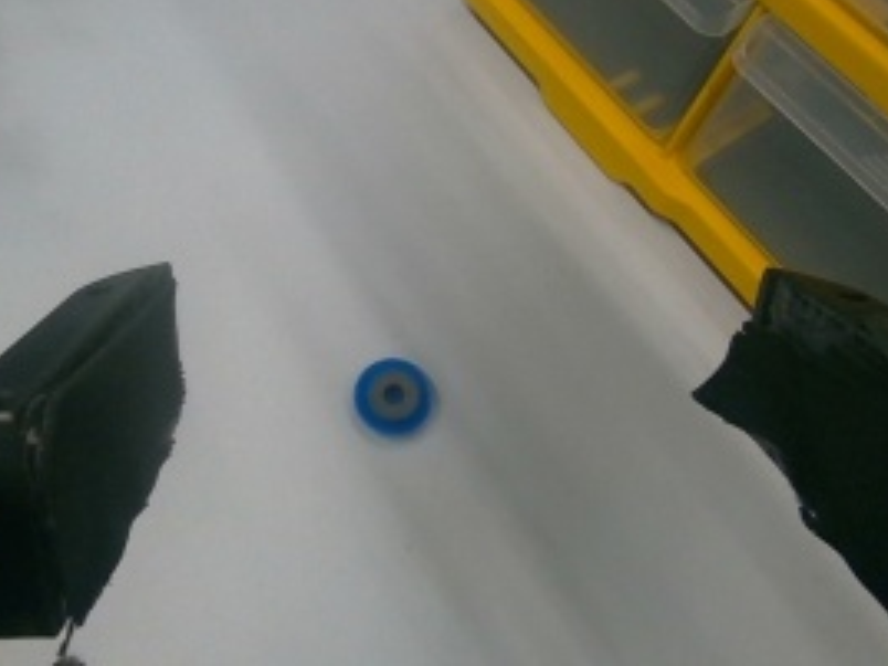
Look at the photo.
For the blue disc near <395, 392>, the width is 2.8 centimetres.
